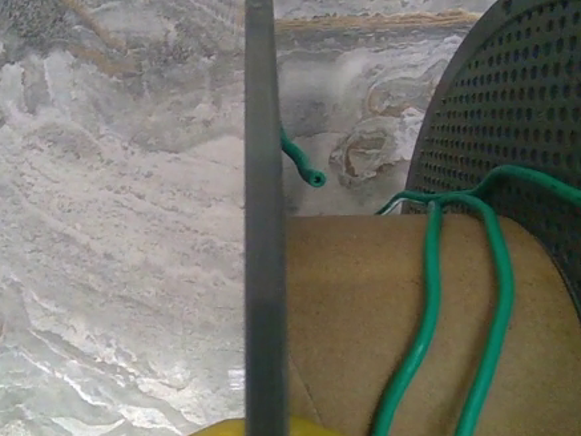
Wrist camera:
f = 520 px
How far back from the lens is the point at [468, 338]? [centimetres]
Answer: I'd estimate 11.6 centimeters.
Can you tell how far the point at [193, 97] is from the camera? [centimetres]
Answer: That's 22.2 centimeters.
Could you estimate how far the point at [24, 40] is from the camera? [centimetres]
Answer: I'd say 21.7 centimeters.
Let me know the depth of the point at [235, 99]. [centimetres]
Answer: Approximately 22.2 centimeters.
What's the camera's distance to the point at [193, 118]? [centimetres]
Answer: It's about 22.4 centimeters away.
